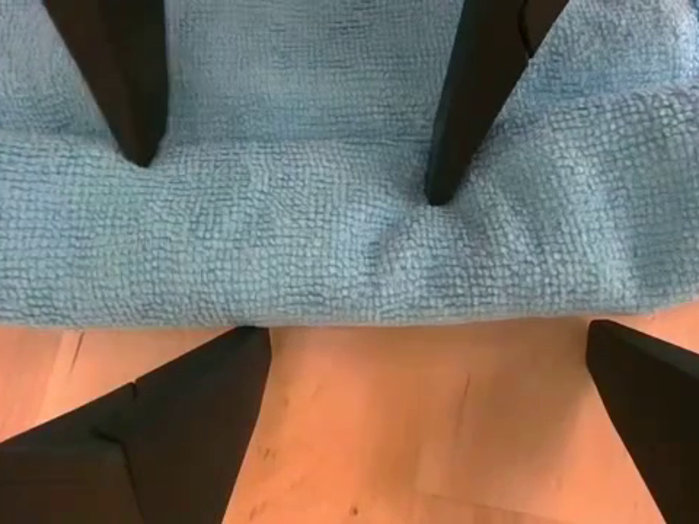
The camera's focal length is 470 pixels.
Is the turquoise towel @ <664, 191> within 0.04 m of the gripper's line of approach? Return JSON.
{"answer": false}
